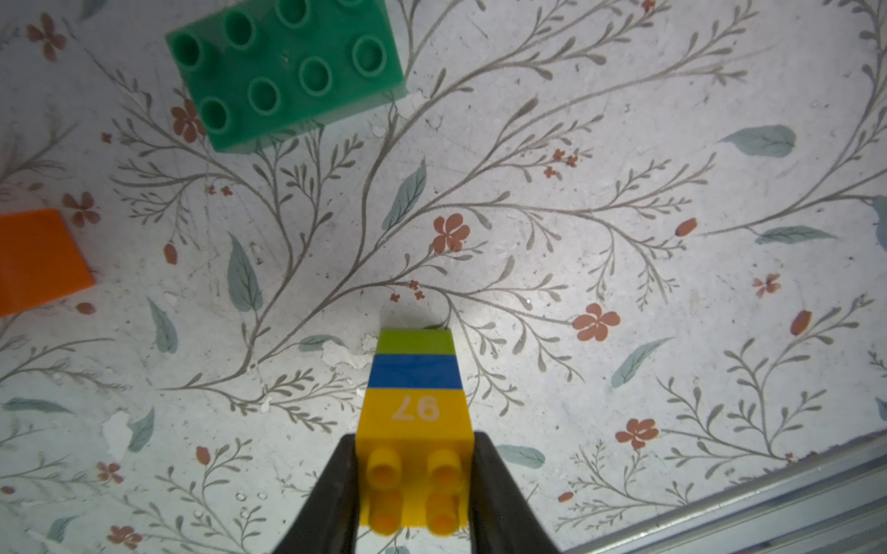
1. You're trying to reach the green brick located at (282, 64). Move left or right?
Left.
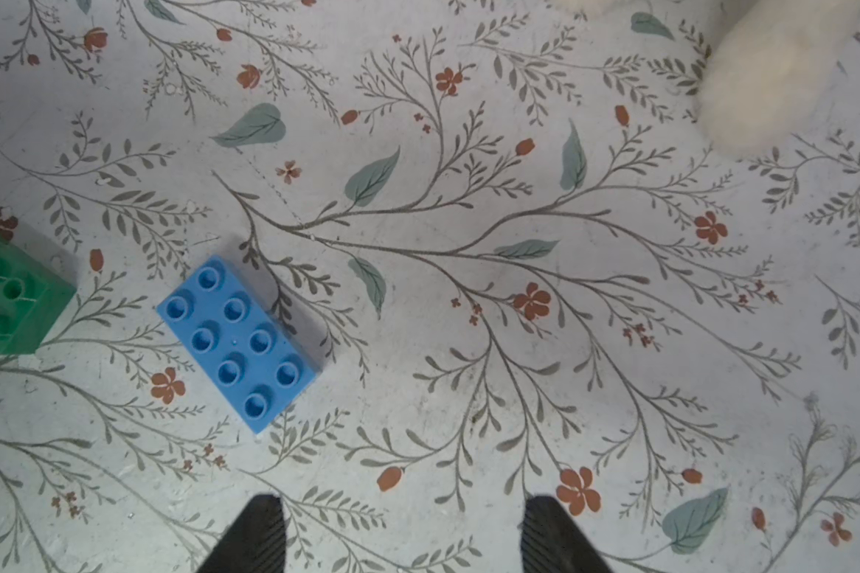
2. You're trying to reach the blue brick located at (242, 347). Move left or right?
Left.
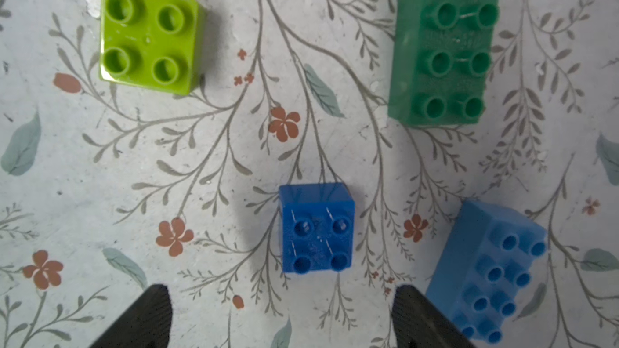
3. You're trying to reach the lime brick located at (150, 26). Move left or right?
Left.
